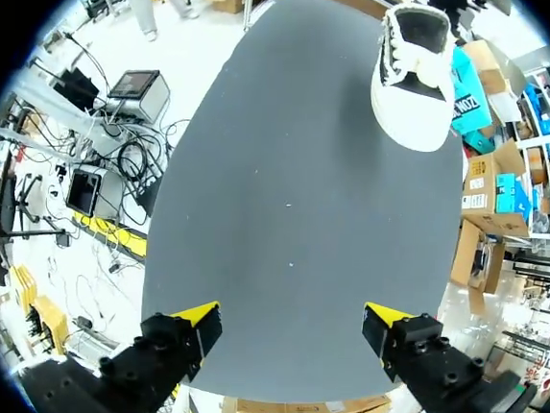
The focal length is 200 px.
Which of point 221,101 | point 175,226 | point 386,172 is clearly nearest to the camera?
point 175,226

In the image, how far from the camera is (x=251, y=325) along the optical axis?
11.81 inches

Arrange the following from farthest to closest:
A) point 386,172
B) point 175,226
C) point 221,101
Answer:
1. point 386,172
2. point 221,101
3. point 175,226

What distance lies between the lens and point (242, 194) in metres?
0.317

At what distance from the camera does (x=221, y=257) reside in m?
0.304

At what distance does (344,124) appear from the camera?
0.351m

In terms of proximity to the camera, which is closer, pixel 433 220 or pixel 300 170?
pixel 300 170

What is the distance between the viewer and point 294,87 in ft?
1.129

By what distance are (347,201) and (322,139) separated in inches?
4.67

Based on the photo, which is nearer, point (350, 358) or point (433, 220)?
point (350, 358)

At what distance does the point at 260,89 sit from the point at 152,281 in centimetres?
39.4

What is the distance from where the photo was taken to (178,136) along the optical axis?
946mm

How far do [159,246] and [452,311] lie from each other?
7.840 ft

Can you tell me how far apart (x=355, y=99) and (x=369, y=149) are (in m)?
0.117

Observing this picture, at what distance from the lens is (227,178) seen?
0.316 m

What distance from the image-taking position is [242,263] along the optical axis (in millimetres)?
308

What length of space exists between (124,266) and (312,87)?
51.51 inches

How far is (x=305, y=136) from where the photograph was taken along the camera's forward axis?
0.338m

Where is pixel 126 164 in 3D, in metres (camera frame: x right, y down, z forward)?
(-0.830, -0.257, 0.886)

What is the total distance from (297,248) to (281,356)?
0.213 meters

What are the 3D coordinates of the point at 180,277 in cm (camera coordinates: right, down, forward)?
(-15.7, 11.2, 29.3)

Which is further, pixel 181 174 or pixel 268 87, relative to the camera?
pixel 268 87

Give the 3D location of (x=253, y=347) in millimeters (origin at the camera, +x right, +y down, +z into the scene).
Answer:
(-42, 249, 296)
